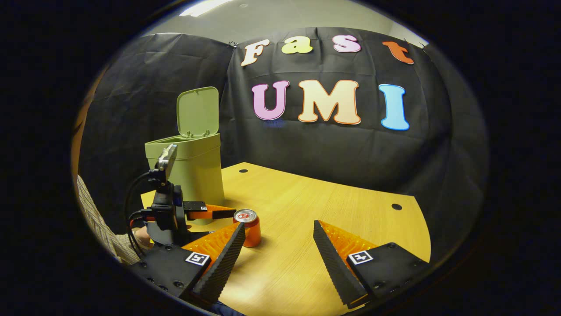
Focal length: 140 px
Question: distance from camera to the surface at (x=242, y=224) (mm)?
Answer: 138 millimetres from the camera.

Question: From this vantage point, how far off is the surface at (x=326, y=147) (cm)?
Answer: I'd estimate 76.9 centimetres.

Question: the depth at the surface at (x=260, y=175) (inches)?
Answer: The surface at (x=260, y=175) sits about 32.4 inches away.

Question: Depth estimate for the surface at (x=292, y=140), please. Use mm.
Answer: I'd estimate 856 millimetres.

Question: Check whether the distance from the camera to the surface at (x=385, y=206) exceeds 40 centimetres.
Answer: Yep

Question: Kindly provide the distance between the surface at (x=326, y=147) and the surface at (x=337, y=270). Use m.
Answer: It comes to 0.772 metres.

